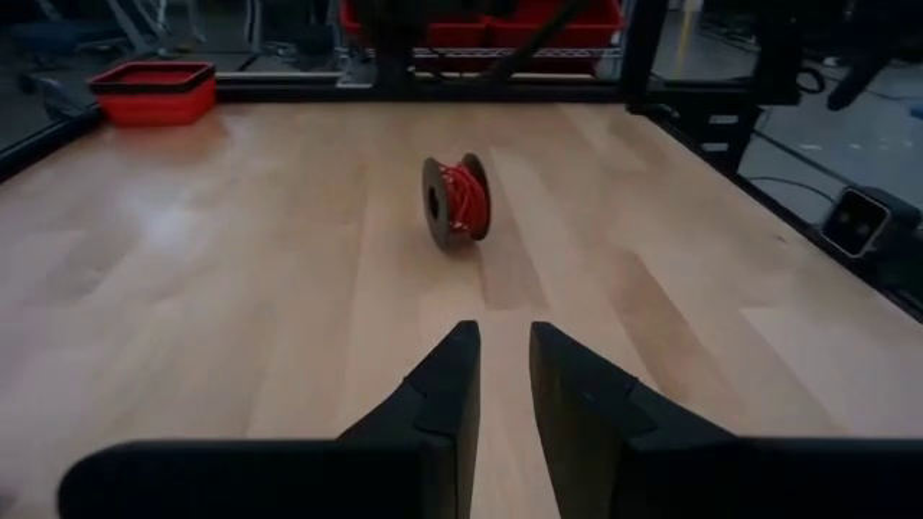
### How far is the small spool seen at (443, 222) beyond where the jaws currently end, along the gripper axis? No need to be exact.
Approx. 24 cm.

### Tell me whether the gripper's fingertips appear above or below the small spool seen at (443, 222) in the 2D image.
The gripper's fingertips appear below the small spool seen at (443, 222) in the 2D image.

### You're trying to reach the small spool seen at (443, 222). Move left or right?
Left, that's it.

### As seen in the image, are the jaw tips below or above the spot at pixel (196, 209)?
The jaw tips appear below the spot at pixel (196, 209) in the image.

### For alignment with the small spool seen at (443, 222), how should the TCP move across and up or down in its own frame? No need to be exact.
It's 3 cm to the left and 3 cm down.

